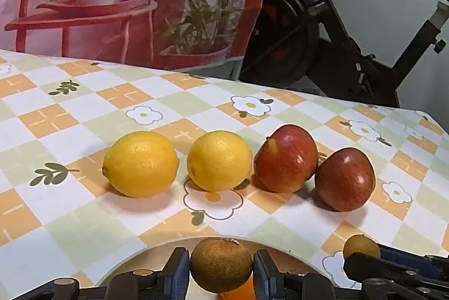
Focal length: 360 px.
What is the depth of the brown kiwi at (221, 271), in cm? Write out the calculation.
Real span ≈ 2.3 cm
Opposite edges: (221, 238), (221, 293)
Apparent span = 293 − 238 = 55 px
Distance from the camera = focal length × real span ÷ apparent span = 360 × 2.3 ÷ 55 = 15.1 cm
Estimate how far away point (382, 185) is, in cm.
40.8
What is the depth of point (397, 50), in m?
1.32
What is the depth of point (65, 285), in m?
0.10
